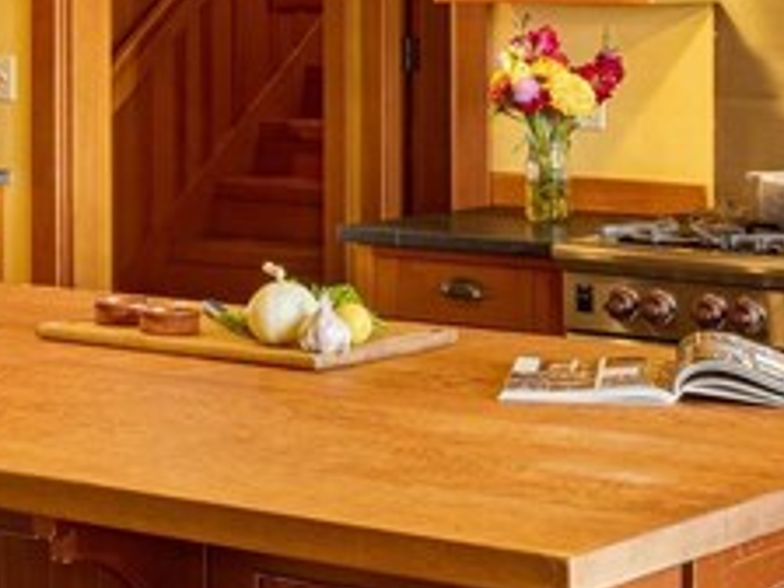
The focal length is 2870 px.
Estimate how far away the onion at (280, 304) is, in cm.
410.9
